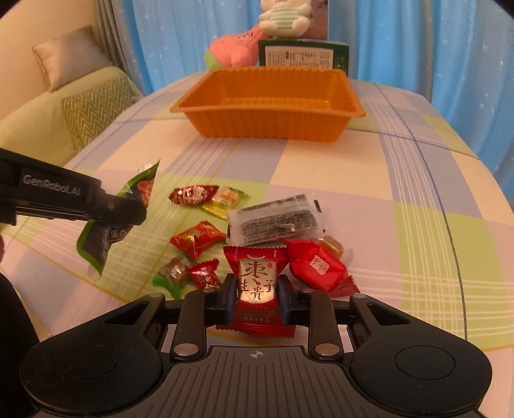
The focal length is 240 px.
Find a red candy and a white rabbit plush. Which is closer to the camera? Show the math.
Red candy: at (200, 237), depth ≈ 20.4 cm
White rabbit plush: at (284, 18), depth ≈ 39.1 cm
Depths: 20.4 < 39.1
Closer to the camera: red candy
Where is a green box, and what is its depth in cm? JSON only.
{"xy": [281, 52], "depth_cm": 43.6}
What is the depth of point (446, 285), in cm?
16.6
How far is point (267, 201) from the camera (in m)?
0.25
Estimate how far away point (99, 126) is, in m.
0.96
